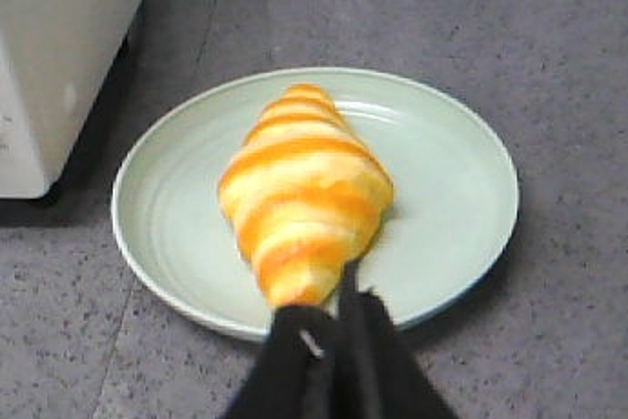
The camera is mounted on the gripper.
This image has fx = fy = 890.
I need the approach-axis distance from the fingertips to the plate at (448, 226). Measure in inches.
11.6

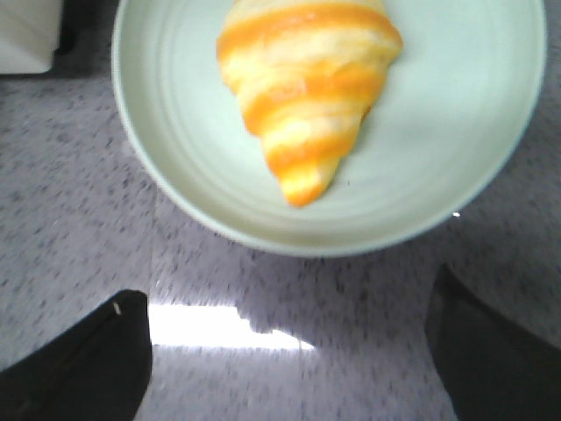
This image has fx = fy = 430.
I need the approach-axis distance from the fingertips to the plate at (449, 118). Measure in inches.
4.4

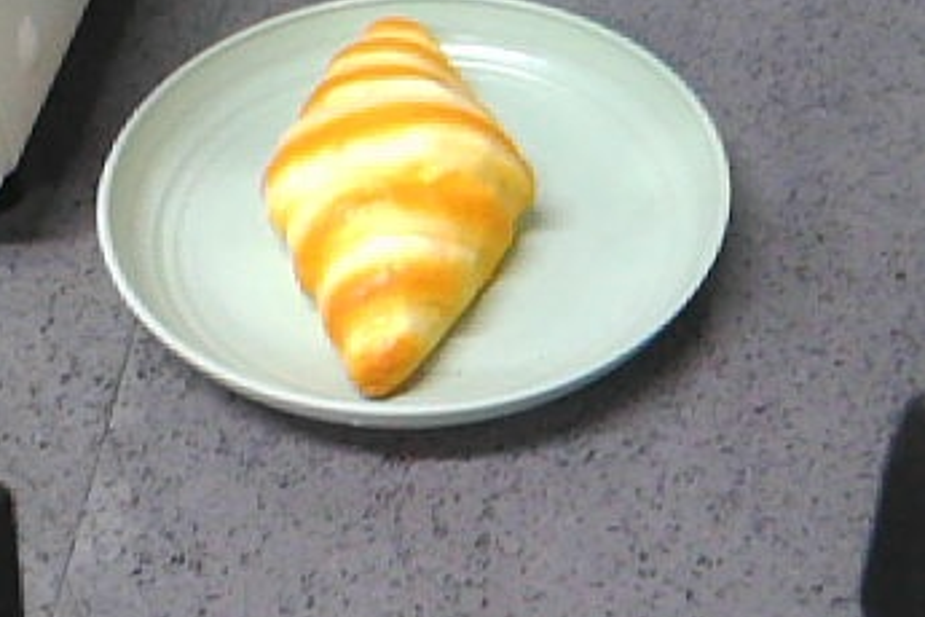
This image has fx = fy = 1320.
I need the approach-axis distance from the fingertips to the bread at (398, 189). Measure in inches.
10.3

